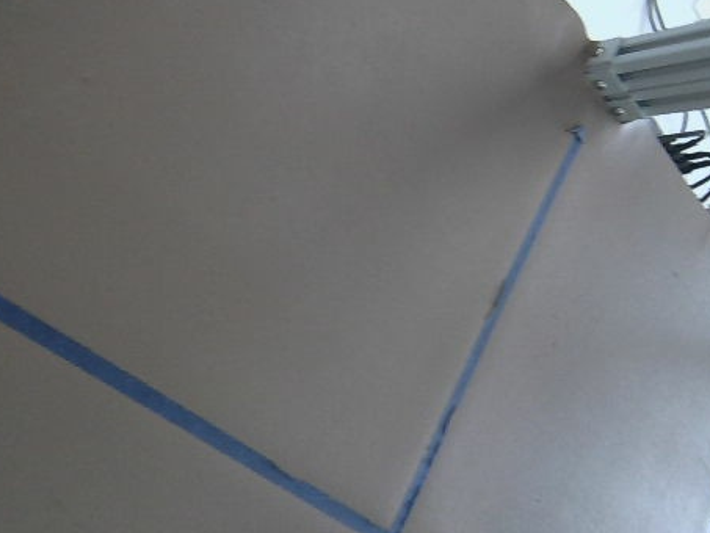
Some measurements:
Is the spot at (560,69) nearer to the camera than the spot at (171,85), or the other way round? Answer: spot at (171,85)
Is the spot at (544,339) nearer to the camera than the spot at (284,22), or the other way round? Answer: spot at (284,22)
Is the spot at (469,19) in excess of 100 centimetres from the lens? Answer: No.
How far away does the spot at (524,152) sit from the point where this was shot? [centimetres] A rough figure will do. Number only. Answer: 58
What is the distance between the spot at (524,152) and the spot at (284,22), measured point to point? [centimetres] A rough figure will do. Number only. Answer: 24
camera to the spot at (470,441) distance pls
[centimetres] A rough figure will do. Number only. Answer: 54
